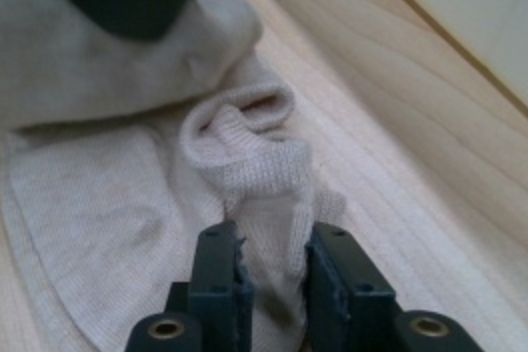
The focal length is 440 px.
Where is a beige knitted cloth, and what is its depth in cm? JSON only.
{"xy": [121, 183], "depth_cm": 11.8}
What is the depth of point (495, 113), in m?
0.14
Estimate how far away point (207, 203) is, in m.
0.10
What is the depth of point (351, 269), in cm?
7.4
